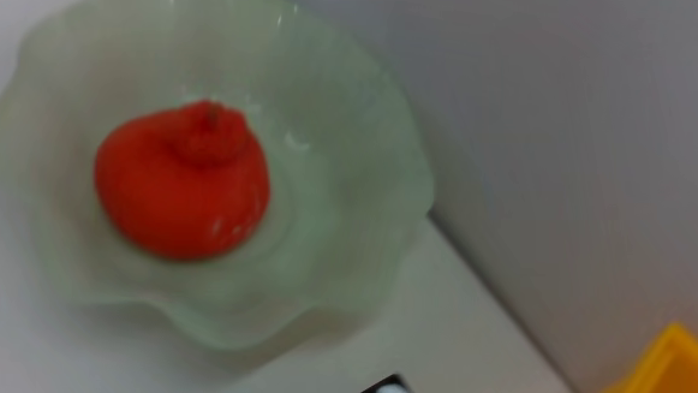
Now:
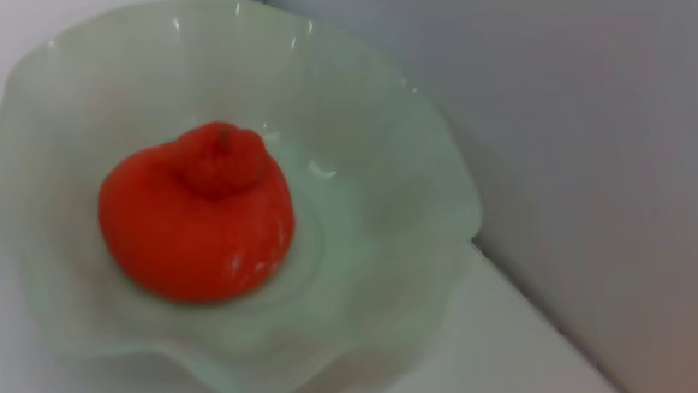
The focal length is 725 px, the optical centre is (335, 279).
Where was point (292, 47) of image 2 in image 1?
[276, 28]
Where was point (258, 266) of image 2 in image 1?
[236, 229]
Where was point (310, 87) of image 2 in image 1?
[290, 66]
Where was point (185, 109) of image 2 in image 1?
[175, 80]
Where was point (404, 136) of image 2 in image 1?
[372, 119]
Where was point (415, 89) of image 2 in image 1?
[384, 76]
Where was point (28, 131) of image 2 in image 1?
[34, 97]
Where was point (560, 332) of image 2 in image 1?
[497, 300]
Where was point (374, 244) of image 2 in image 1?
[339, 214]
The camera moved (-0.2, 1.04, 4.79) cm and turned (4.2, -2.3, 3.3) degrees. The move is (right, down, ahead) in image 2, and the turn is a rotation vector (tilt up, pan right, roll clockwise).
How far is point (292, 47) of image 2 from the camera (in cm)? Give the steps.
Match in image 1: (276, 28)
Lens distortion: small
Without the rotation = (276, 28) rotated by (-4.2, 2.3, -3.3) degrees = (294, 90)
Parallax in y = 90 − 47 = 43 px
Pixels from centre = 90 − 279 = -189 px
Depth = (focal length × move down − pixels from centre × move ahead) ÷ parallax = (725 × 1.04 − (-189) × 4.79) ÷ 43 = (754 − (-905.31)) ÷ 43 = 1659.31 ÷ 43 = 38.6 cm
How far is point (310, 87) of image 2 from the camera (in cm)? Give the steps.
Match in image 1: (290, 66)
Lens distortion: small
Without the rotation = (290, 66) rotated by (-4.2, 2.3, -3.3) degrees = (309, 125)
Parallax in y = 125 − 87 = 38 px
Pixels from centre = 125 − 279 = -154 px
Depth = (focal length × move down − pixels from centre × move ahead) ÷ parallax = (725 × 1.04 − (-154) × 4.79) ÷ 38 = (754 − (-737.66)) ÷ 38 = 1491.66 ÷ 38 = 39.3 cm
